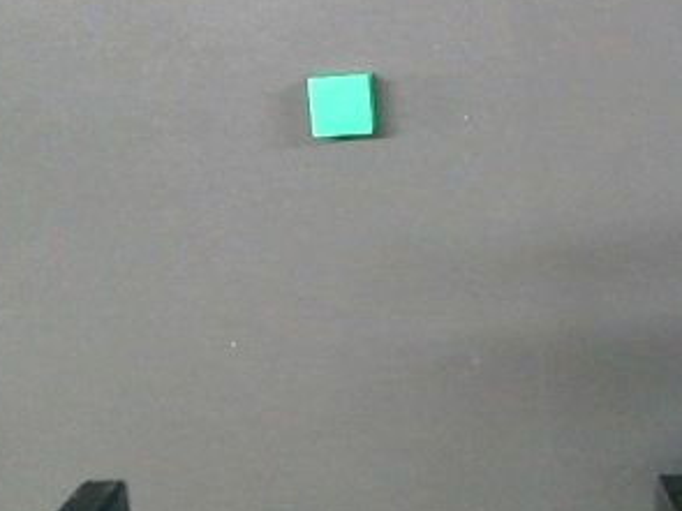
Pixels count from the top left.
In reality, the green cube @ (341, 98) is 3.7 cm wide.
Judging by eye, the green cube @ (341, 98) is 52.5 cm from the camera.
